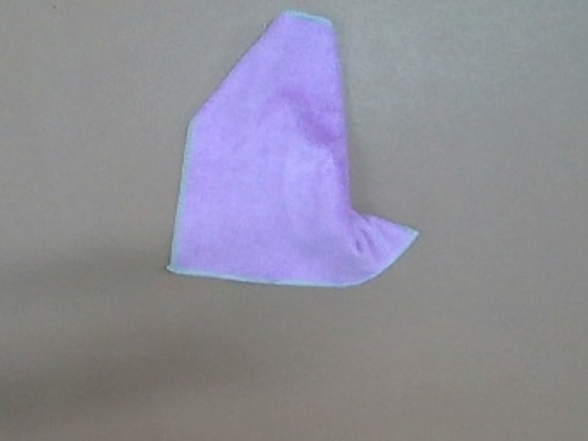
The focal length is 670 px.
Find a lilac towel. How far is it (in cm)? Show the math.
Location: (267, 214)
Edges: (288, 284), (319, 18)
Apparent span = sqrt((319 - 288)**2 + (284 - 18)**2) = 268 px
Physical span ~ 23.2 cm
Distance from the camera = focal length * physical span / apparent span = 670 * 23.2 / 268 = 58.0 cm
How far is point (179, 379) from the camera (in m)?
0.64
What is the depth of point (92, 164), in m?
0.60
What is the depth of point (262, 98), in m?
0.58
